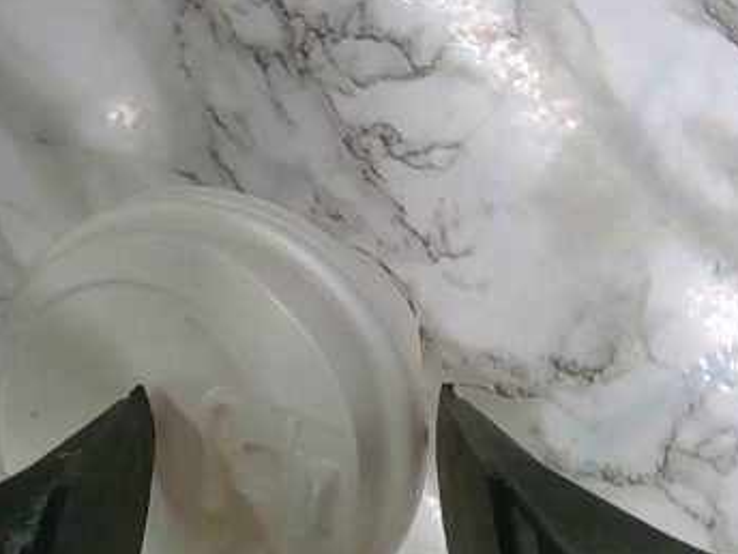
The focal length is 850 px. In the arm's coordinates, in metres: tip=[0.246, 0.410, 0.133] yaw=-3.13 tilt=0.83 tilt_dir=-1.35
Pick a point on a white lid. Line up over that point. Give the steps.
White lid: at (267, 333)
Where the gripper would land: (293, 416)
Offset right in the picture: about -0.001 m
Offset up in the picture: about 0.016 m
Picture right, in the arm's axes = (cos(yaw), sin(yaw)) = (cos(-3.13), sin(-3.13)) = (-1.000, -0.012)
Picture up, in the arm's axes = (-sin(yaw), cos(yaw)) = (0.012, -1.000)
Move = offset right * picture right + offset up * picture up = -0.001 * (-1.000, -0.012) + 0.016 * (0.012, -1.000) = (0.001, -0.016) m
Goal = tip + move = (0.246, 0.410) + (0.001, -0.016) = (0.247, 0.394) m
Distance to move = sqrt(0.001^2 + (-0.016)^2) = 0.016 m
Already lined up (within 0.02 m)? 0.016 < 0.02, so yes
